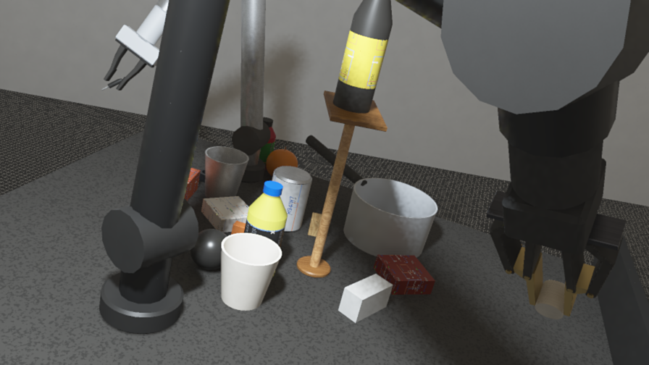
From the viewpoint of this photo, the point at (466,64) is 0.305 m away.
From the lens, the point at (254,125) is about 1.321 m away.
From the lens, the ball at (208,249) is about 0.982 m away.
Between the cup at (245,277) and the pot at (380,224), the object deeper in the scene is the pot.
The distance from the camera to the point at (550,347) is 1.036 m.
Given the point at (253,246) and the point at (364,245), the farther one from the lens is the point at (364,245).
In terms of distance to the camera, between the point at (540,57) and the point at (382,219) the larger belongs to the point at (382,219).
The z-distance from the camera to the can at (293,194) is 1.157 m.
